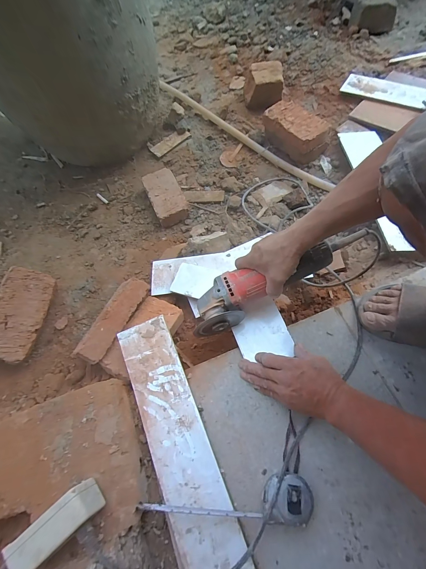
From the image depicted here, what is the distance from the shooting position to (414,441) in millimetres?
259

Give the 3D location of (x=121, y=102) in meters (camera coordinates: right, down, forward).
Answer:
(-0.242, -0.478, 0.704)

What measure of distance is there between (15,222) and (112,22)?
60.3 centimetres

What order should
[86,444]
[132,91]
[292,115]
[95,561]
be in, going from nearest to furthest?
1. [95,561]
2. [86,444]
3. [132,91]
4. [292,115]

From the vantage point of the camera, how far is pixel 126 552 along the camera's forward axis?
0.35 meters

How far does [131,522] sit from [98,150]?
2.943 feet

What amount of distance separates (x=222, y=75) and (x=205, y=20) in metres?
0.44

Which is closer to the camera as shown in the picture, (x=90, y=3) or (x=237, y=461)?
(x=237, y=461)

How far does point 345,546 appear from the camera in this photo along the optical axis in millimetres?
366

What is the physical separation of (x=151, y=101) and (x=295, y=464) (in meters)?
0.96

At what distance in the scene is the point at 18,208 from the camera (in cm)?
86.0

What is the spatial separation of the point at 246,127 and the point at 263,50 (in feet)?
1.58

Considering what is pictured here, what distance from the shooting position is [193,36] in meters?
1.22

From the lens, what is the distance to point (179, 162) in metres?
0.88

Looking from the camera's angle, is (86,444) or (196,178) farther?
(196,178)

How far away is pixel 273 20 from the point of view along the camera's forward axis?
115.4 centimetres

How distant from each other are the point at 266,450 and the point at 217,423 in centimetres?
8.6

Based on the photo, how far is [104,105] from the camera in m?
0.69

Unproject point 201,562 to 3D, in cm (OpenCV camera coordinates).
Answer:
(-1.6, 37.5, 36.1)

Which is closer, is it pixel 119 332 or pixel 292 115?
pixel 119 332

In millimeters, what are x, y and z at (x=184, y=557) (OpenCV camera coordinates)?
(-39, 373, 366)

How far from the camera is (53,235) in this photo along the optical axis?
0.79 metres

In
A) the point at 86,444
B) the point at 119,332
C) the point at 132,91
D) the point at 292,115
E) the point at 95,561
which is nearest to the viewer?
the point at 95,561
